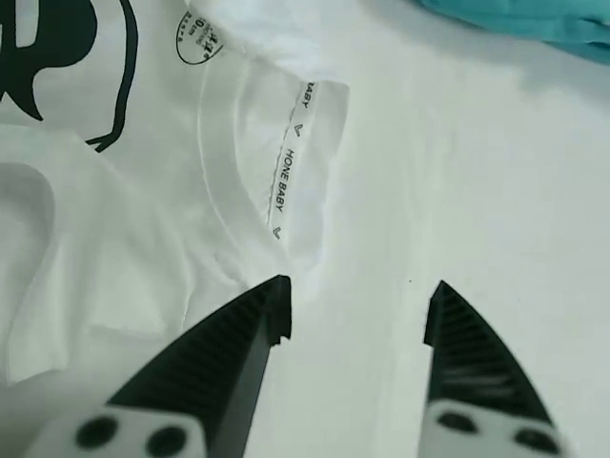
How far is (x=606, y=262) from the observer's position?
215 millimetres

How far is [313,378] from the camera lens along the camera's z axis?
0.210 meters

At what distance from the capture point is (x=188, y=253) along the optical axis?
0.201 metres

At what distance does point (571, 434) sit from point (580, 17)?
0.658 ft

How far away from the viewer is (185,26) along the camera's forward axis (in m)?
0.193

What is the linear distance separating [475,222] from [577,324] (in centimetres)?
7.5

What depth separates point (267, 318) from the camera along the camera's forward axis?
11.6 centimetres

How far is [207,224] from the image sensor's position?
0.659 ft

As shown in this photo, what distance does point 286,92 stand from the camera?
0.198 m

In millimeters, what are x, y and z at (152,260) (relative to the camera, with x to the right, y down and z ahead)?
(-68, 17, 200)

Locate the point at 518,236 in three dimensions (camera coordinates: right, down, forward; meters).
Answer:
(0.106, 0.006, 0.211)

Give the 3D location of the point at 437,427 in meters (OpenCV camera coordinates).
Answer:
(0.023, 0.035, 0.074)

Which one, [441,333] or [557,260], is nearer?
[441,333]

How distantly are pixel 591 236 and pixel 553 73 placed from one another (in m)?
0.081

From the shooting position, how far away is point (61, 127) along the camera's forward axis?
19.3cm

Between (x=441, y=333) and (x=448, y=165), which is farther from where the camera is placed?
(x=448, y=165)

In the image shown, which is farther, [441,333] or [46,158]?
[46,158]

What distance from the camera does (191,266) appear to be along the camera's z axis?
20.2 centimetres

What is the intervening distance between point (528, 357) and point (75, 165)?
0.234m

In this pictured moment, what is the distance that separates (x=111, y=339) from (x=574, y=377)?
0.745 feet

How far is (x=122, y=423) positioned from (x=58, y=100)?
0.165m
